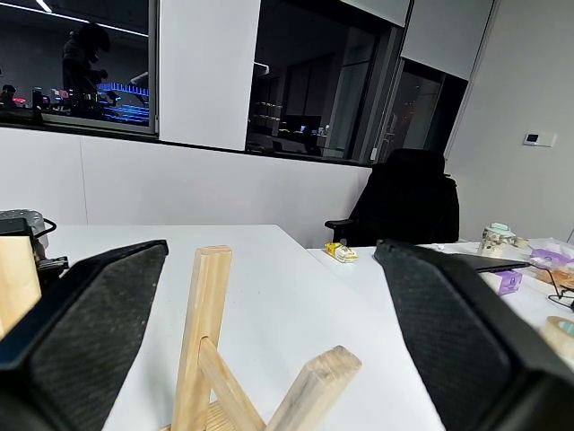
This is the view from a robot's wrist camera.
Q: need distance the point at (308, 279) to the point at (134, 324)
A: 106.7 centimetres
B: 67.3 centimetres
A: B
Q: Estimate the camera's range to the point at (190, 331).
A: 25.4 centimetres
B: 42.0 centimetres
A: A
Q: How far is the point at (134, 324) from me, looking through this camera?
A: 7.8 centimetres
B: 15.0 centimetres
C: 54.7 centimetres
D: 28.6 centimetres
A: A
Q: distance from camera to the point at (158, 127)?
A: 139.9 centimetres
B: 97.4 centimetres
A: A
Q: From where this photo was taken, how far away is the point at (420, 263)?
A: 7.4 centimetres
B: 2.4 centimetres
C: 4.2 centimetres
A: A
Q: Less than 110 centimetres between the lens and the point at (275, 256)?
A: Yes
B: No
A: A
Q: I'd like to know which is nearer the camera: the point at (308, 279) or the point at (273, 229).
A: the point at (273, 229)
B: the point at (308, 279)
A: B
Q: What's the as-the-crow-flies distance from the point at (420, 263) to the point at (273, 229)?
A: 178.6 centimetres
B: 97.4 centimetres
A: B
